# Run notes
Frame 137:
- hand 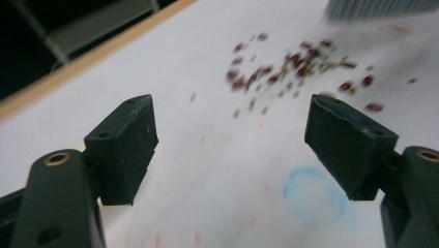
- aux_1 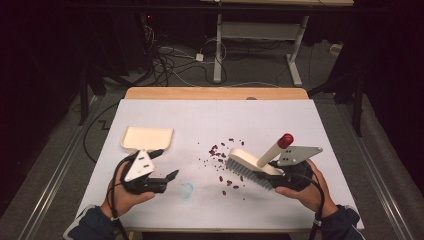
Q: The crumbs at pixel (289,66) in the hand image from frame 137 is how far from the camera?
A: 29.1 centimeters
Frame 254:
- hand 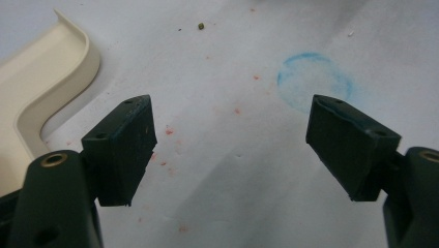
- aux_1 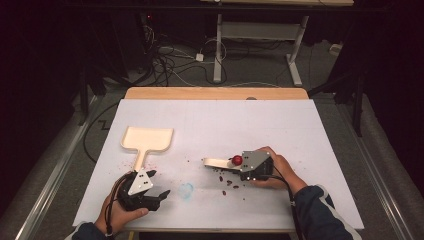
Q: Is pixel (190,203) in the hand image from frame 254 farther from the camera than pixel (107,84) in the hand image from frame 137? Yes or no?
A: no
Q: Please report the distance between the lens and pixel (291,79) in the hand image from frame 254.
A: 14.9 centimeters
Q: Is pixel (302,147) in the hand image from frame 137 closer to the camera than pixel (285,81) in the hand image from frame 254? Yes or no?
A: no
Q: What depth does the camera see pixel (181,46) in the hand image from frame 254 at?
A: 18.0 centimeters
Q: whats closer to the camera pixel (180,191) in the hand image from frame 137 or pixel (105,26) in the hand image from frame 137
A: pixel (180,191) in the hand image from frame 137
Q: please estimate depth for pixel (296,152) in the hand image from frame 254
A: 12.5 centimeters
